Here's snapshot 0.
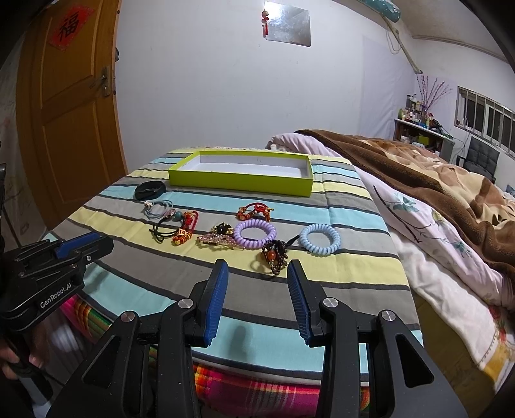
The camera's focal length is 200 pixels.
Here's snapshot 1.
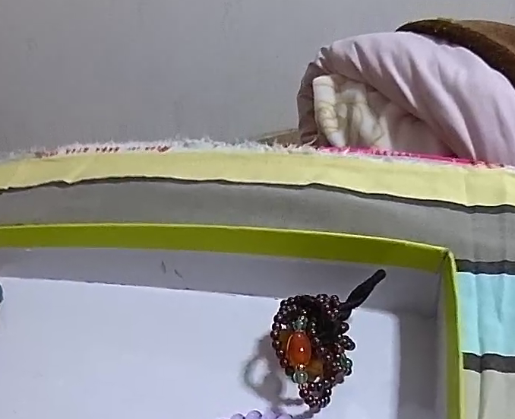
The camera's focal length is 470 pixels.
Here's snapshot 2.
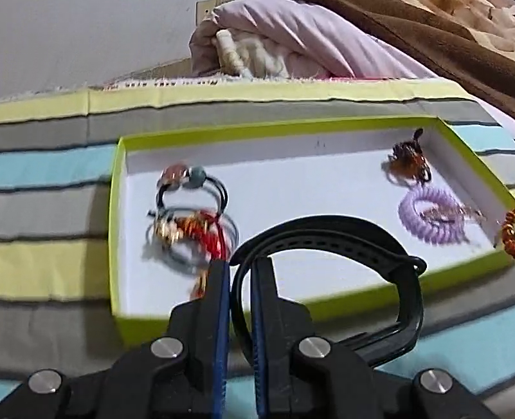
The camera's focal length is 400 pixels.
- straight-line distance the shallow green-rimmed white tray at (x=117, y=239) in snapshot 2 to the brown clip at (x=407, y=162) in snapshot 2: 23.0 centimeters
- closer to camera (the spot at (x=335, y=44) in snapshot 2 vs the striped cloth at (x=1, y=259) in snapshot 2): The striped cloth at (x=1, y=259) in snapshot 2
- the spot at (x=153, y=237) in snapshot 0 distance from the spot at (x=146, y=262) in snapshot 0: 4.8 centimeters
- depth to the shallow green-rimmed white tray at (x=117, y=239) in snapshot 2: 21.5 centimeters
